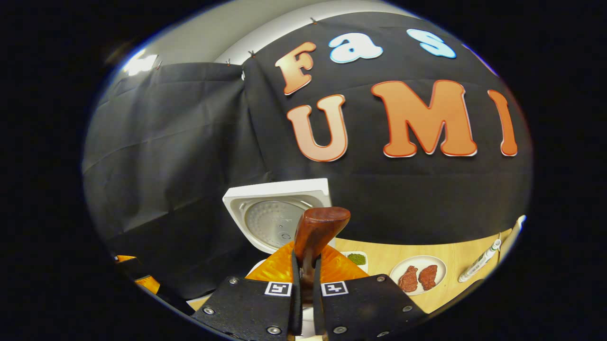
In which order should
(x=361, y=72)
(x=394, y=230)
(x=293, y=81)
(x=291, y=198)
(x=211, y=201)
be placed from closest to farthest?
(x=291, y=198)
(x=361, y=72)
(x=394, y=230)
(x=293, y=81)
(x=211, y=201)

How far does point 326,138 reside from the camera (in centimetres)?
64.3

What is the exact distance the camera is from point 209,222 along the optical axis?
707 mm

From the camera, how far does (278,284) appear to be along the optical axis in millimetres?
63

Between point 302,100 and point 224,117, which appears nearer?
point 302,100

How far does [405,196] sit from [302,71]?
79.3cm

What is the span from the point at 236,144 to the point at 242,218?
724mm

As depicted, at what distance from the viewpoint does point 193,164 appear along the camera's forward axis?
682mm

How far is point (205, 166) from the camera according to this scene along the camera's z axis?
2.458 ft

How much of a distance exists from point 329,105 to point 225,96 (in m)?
0.72

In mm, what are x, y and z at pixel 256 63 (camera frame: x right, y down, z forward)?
(-322, -838, 718)

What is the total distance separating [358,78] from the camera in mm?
454

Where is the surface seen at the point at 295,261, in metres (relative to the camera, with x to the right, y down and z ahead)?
(-0.007, 0.075, 0.098)

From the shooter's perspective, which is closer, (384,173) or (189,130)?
(384,173)

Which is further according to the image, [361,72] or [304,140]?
[304,140]

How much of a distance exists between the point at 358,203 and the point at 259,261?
30.56 inches

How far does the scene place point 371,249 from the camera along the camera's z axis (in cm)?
51.6

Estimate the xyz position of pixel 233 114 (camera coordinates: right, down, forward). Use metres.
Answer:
(-0.468, -0.439, 0.850)

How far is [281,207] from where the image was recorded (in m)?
0.27

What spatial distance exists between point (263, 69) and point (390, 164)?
92.2cm

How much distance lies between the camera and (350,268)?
0.279ft

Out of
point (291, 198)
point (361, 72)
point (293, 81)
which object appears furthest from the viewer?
point (293, 81)

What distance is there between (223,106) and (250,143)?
0.35 meters
